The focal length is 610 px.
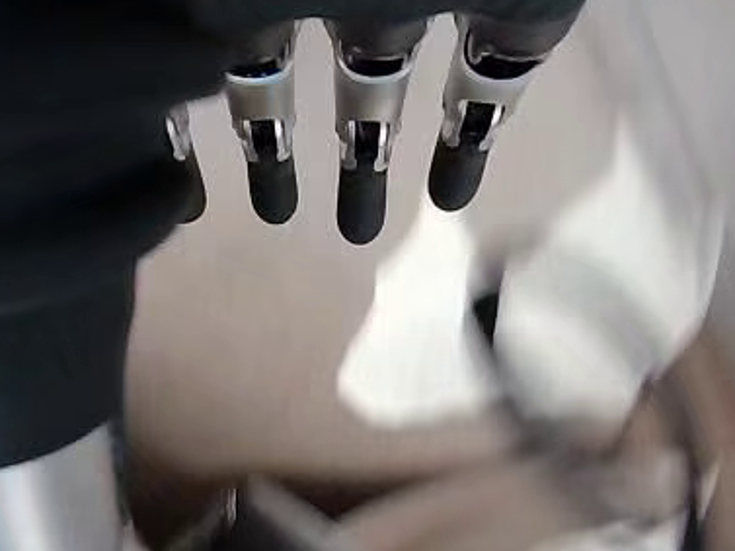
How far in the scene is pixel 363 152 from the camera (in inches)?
8.12

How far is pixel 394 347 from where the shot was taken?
60.6 centimetres

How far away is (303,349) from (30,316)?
52.1 cm

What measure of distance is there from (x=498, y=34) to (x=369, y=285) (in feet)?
1.557

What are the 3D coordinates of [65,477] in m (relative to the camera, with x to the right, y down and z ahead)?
(-0.048, 0.032, 0.089)

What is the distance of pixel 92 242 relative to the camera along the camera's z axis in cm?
7.1

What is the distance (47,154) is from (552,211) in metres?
0.600

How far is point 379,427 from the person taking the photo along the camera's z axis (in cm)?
60.7

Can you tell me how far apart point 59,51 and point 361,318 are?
540 millimetres

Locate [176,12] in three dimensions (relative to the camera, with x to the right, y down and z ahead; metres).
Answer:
(-0.021, -0.028, 0.071)

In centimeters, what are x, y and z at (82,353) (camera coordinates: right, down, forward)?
(-4.1, 1.1, 8.4)

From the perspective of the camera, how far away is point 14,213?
6.5cm

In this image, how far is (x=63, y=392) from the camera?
82 mm

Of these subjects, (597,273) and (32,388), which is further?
(597,273)

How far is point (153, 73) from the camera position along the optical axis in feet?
0.230

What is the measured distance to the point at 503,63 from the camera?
0.460ft

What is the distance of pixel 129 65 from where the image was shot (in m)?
0.068

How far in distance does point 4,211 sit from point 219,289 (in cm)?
51.4

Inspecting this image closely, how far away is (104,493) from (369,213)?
0.156 metres
